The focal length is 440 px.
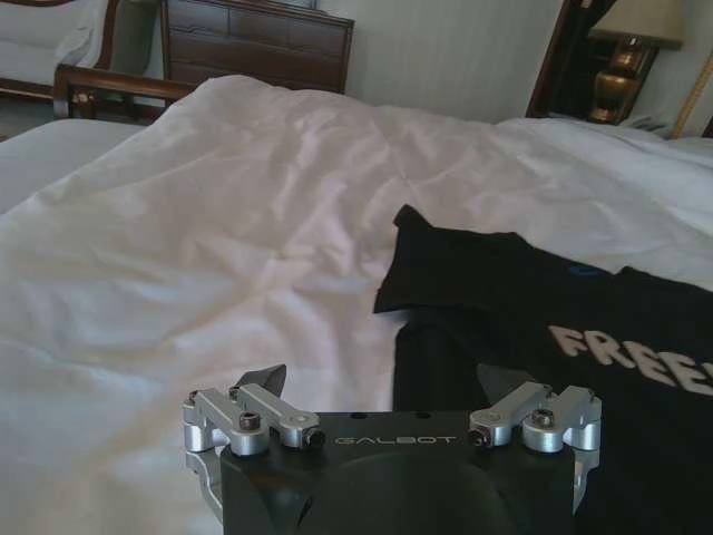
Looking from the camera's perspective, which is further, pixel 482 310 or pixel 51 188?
pixel 51 188

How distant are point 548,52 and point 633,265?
3264mm

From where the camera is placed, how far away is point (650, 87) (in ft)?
7.624

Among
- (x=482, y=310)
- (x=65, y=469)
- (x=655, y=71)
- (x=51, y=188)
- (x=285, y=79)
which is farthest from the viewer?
(x=285, y=79)

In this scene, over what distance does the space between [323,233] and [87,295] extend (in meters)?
0.262

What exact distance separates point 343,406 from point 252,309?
12.3 cm

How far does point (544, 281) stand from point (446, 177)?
38.0 centimetres

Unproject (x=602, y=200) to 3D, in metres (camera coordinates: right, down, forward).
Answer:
(0.488, -0.147, 0.875)

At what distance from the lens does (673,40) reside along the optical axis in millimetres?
2054

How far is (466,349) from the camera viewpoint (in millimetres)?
366

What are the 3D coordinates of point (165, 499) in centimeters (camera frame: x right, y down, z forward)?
(-10.1, 11.9, 22.9)

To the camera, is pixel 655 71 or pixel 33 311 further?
pixel 655 71

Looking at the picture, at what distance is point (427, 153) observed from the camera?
0.996 meters

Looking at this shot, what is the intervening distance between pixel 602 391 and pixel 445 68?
3423 millimetres

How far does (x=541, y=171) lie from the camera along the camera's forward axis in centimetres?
100.6

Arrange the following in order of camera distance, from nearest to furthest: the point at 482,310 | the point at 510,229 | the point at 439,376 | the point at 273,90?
the point at 439,376 < the point at 482,310 < the point at 510,229 < the point at 273,90

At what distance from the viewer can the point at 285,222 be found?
1.827 feet

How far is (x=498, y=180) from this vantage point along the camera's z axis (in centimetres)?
87.7

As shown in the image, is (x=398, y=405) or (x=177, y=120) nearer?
(x=398, y=405)

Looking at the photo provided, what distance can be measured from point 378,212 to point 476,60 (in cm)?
322.8

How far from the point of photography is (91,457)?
0.798 feet

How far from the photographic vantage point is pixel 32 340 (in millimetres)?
278

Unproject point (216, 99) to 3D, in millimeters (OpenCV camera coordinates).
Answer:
(-359, -439, 1106)
